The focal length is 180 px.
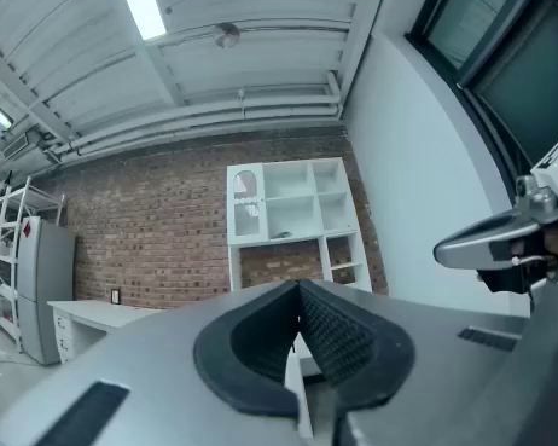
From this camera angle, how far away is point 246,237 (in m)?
1.355

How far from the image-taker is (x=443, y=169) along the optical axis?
0.794 metres

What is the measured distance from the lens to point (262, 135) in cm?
192.1

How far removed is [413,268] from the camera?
3.937 feet

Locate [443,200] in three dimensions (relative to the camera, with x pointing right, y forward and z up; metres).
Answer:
(0.992, 0.843, 0.108)

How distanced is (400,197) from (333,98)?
115.3 centimetres

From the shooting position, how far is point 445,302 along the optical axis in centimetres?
89.9

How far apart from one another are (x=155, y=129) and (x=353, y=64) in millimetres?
2159

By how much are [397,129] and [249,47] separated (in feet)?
5.023

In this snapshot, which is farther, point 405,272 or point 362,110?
point 362,110

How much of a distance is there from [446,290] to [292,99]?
199.8cm

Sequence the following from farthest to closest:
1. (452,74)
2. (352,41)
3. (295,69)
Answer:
(295,69) > (352,41) > (452,74)

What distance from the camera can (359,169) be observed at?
1.824 m

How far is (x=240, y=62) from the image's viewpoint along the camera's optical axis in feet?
4.511

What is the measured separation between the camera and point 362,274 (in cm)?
136.1

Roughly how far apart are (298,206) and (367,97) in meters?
1.269

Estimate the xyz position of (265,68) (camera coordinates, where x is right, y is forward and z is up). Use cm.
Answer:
(-18.0, 146.3, 155.6)

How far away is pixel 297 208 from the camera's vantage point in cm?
167.1

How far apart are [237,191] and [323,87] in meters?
1.572

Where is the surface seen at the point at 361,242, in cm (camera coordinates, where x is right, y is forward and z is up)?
(64.6, 135.3, -16.5)

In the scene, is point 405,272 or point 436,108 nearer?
point 436,108

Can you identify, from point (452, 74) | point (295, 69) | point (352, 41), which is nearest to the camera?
point (452, 74)

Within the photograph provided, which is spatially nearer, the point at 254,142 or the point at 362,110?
the point at 362,110
